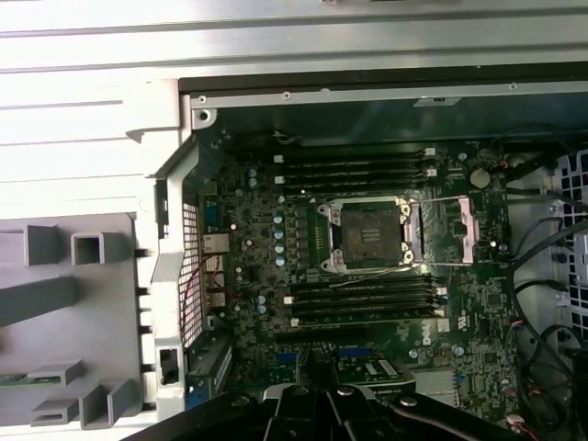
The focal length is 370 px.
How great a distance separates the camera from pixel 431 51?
388mm

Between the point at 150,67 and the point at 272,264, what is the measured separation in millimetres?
245

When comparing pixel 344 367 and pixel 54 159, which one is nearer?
pixel 344 367

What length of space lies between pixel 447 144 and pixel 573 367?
0.236 m

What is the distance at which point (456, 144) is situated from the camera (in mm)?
370

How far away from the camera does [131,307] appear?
1.221 feet

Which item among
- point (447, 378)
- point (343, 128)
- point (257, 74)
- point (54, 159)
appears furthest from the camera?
point (54, 159)

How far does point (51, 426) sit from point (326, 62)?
0.474 m

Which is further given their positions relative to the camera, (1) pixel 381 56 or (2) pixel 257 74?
(1) pixel 381 56

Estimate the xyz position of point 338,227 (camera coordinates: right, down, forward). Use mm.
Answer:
(45, 2, 362)

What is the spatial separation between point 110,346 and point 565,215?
488 mm

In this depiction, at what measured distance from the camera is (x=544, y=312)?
1.249 ft

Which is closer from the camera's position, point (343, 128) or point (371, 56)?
point (343, 128)

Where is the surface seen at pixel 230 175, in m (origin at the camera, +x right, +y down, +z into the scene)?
(-0.062, -0.050, 0.363)

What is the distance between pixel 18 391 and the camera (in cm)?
36.6

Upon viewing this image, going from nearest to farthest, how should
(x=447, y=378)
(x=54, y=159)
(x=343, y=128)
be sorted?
(x=343, y=128) < (x=447, y=378) < (x=54, y=159)

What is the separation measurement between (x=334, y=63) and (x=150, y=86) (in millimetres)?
234

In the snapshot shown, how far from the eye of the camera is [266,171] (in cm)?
36.2

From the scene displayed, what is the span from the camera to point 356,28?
38.8 cm

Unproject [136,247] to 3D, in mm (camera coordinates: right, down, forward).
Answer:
(-163, 23, 379)

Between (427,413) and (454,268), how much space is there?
0.302 m

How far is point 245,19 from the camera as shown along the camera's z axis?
0.386 m

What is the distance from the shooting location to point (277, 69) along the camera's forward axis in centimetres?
38.5
